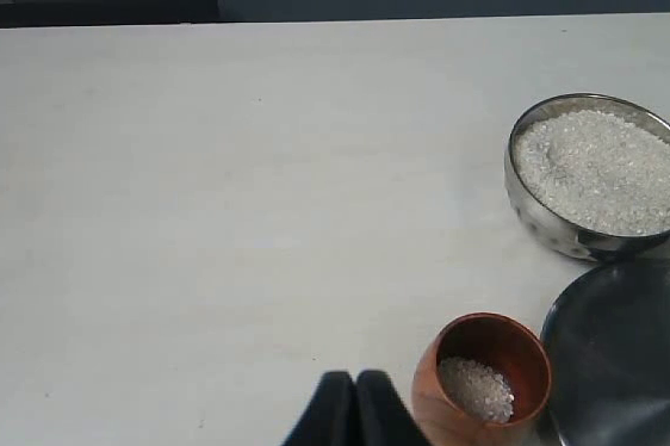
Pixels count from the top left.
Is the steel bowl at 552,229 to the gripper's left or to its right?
Right.
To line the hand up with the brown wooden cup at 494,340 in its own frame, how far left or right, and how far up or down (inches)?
Right by 3.4 inches, then down by 3.9 inches.
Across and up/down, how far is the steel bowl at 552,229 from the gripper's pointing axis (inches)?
Right by 5.5 inches, then down by 2.0 inches.
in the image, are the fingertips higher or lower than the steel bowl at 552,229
Lower.
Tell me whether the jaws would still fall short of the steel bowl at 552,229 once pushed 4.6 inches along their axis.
Yes.
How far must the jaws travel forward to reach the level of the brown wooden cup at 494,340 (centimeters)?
21.5 centimeters.
